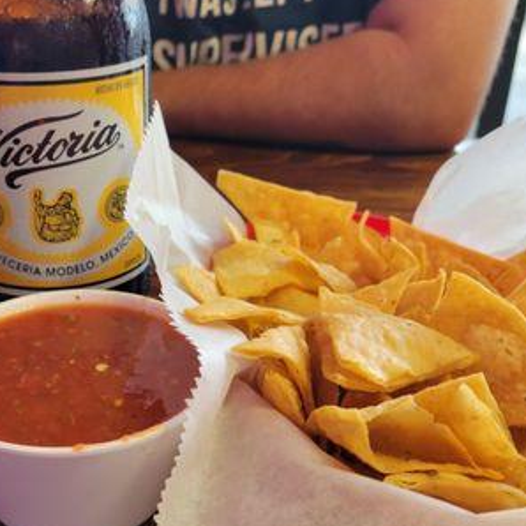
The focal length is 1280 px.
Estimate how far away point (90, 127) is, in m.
0.456
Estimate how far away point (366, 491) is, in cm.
36.7
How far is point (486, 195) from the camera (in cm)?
52.0
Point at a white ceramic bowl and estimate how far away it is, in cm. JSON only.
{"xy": [59, 470], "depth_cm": 38.0}
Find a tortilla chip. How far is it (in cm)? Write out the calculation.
Position in the image: (394, 438)
Endpoints: (309, 415), (496, 475)
Span in the image = √((496 − 309)² + (475 − 415)²) = 196 px
Actual span ≈ 5.9 cm
Depth = focal length × actual span / span in the image = 1280 × 5.9 / 196 = 38.5 cm
